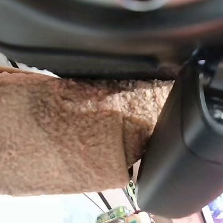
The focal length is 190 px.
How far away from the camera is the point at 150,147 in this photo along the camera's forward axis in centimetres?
7.6

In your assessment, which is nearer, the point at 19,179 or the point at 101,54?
the point at 101,54

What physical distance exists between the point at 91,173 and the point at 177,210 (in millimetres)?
42

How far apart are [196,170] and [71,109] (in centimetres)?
5.5

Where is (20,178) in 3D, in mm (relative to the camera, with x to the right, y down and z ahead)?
(-47, 35, 100)

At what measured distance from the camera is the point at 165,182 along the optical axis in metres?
0.07

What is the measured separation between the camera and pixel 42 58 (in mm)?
65

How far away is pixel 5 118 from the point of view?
0.10 metres

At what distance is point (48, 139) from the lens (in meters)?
0.09

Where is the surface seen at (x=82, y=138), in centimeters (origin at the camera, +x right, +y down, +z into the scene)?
(-1.3, 1.2, 8.4)

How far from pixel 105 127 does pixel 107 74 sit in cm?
2.2

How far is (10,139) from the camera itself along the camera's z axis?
0.319 feet

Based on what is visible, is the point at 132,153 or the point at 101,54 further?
the point at 132,153

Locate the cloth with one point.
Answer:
[25,132]

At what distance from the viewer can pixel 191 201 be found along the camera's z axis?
0.240 feet

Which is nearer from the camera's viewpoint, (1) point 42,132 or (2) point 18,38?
(2) point 18,38

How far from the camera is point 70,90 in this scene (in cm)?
8.4

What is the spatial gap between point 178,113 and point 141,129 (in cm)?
2.7
